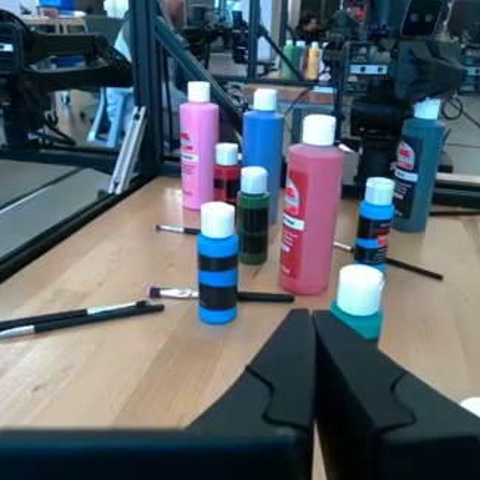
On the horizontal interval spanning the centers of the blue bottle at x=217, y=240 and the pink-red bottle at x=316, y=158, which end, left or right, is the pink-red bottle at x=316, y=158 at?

right

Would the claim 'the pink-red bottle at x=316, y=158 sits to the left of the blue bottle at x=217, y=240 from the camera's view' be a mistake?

yes

